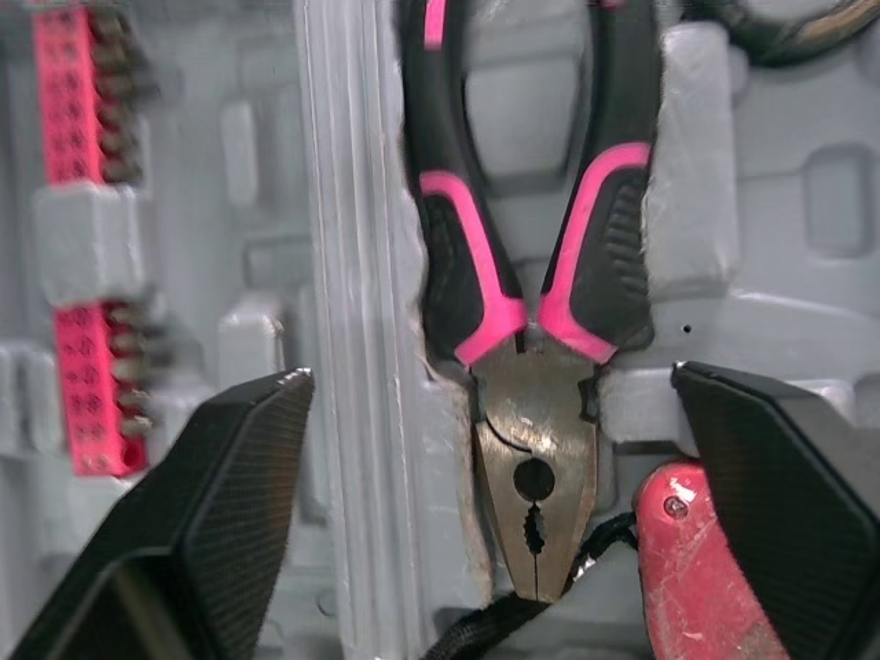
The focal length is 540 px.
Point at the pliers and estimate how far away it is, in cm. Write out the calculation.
Pixel: (536, 432)
Edges: (422, 301), (648, 301)
Apparent span = 648 - 422 = 226 px
Real span ≈ 5.0 cm
Depth = focal length × real span / apparent span = 540 × 5.0 / 226 = 11.9 cm
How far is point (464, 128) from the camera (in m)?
0.127
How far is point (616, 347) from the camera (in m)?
0.117
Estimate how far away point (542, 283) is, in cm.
13.3
